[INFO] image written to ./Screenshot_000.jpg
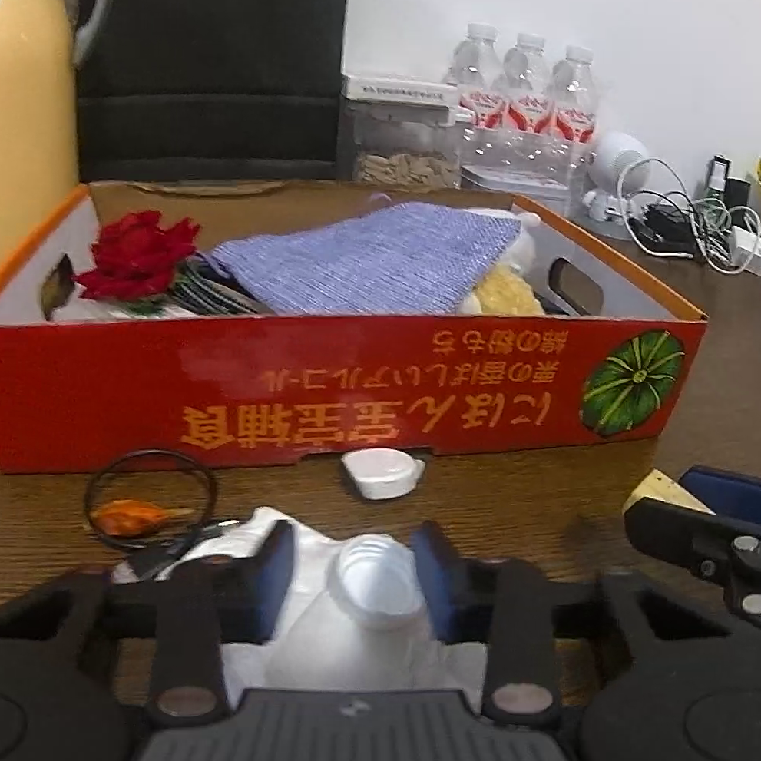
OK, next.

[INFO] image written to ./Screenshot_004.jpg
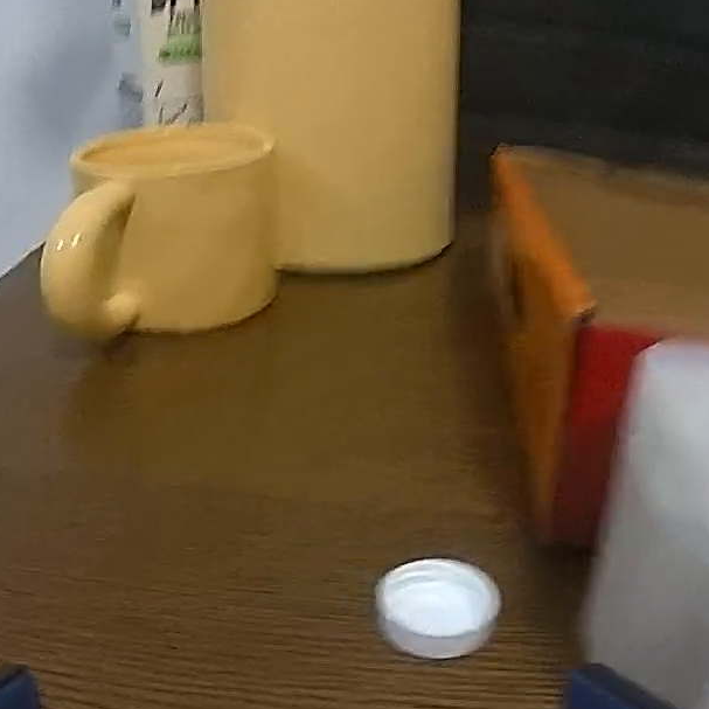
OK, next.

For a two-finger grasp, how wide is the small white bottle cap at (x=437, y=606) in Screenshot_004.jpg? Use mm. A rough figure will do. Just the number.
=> 33
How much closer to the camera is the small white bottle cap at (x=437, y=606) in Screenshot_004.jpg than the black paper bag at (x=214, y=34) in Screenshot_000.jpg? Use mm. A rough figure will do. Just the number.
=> 211
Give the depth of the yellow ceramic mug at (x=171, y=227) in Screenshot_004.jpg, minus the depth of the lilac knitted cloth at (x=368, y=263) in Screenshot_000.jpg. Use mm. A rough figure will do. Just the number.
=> 106
